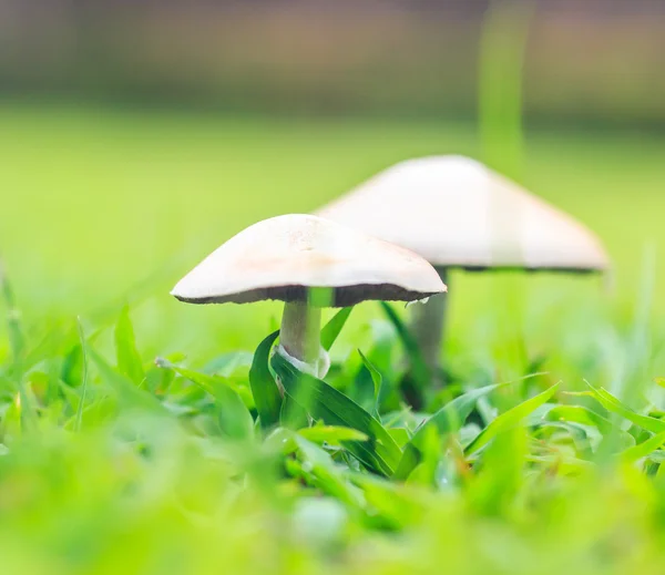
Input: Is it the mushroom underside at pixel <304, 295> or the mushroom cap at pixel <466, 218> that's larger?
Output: mushroom cap
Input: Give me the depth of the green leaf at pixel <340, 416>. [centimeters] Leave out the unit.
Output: 29.2
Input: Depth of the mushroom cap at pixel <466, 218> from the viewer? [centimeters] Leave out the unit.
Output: 37.4
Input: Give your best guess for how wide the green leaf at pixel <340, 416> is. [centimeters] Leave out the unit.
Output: 0.7
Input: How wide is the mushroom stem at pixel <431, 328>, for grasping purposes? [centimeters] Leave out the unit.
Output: 1.0
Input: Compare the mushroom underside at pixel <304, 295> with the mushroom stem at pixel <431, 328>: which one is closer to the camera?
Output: mushroom underside
